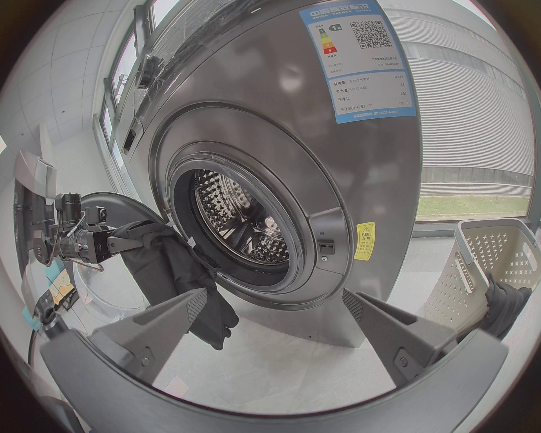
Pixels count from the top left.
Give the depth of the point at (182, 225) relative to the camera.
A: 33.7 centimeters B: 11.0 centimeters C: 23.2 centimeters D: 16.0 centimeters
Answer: A
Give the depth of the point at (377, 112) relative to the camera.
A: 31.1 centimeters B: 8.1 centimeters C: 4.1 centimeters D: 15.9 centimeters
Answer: B
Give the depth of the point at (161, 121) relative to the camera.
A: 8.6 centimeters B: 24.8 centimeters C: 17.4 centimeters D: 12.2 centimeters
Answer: C
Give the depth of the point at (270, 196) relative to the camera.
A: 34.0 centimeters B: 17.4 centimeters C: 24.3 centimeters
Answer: B
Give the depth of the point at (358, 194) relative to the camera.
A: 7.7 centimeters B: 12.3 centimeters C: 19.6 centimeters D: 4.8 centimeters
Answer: B
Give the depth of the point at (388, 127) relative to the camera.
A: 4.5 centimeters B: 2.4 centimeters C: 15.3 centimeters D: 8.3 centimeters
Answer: D
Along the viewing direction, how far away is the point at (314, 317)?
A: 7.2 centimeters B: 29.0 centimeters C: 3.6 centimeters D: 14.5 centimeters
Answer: B
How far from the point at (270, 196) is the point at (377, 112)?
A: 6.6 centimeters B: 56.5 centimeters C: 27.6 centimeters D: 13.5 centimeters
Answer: D
